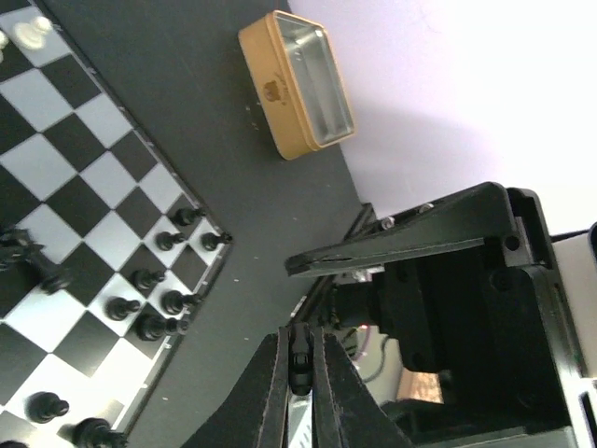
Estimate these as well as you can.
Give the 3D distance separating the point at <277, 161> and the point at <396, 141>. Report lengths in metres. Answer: 0.314
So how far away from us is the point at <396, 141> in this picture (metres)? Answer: 0.711
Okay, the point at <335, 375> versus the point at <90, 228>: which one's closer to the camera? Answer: point at <335, 375>
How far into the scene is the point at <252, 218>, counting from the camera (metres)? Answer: 0.424
